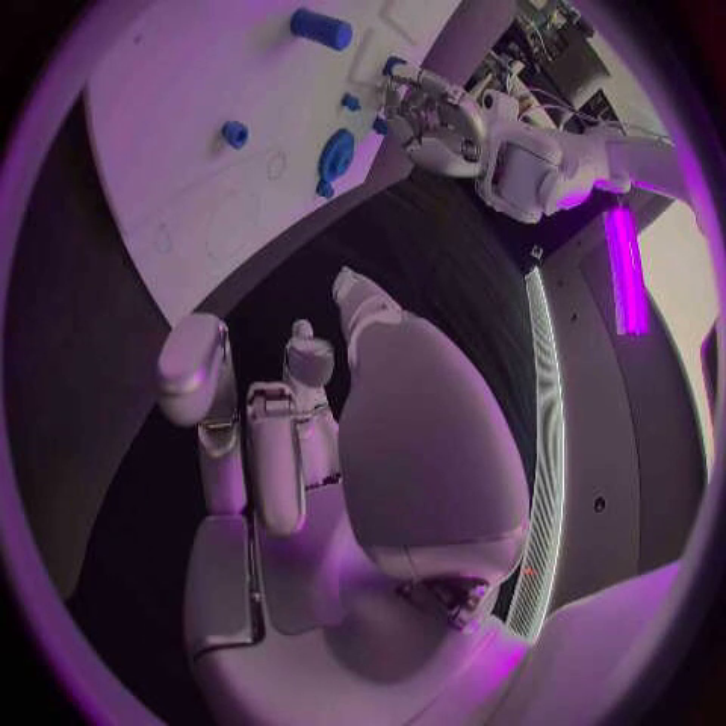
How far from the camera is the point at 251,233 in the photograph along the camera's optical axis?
193 mm

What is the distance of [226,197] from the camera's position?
0.424 ft

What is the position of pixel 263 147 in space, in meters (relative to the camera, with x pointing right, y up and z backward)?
(-0.079, 0.147, -0.126)

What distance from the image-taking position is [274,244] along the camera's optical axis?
0.842 ft

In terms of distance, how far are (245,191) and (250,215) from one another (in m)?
0.029

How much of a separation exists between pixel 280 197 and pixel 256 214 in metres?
0.035

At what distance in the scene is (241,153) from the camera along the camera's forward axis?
0.366ft

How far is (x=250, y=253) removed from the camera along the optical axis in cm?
21.3

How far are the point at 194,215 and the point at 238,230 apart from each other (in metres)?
0.061

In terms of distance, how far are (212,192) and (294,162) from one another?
99 millimetres

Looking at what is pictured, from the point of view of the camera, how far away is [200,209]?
0.371ft

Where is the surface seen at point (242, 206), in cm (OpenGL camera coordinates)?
(-10.8, 11.8, -15.4)

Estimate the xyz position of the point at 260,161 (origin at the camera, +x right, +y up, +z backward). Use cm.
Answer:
(-8.4, 14.3, -13.5)

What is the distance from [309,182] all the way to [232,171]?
0.421 ft

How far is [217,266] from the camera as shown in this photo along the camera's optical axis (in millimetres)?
173

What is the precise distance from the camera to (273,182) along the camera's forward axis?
0.167 meters

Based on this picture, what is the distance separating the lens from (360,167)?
0.998 ft
